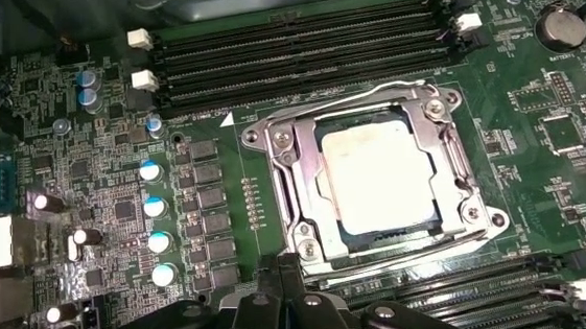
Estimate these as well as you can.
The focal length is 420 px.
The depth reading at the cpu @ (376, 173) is 17 centimetres.
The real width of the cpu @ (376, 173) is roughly 5 centimetres.
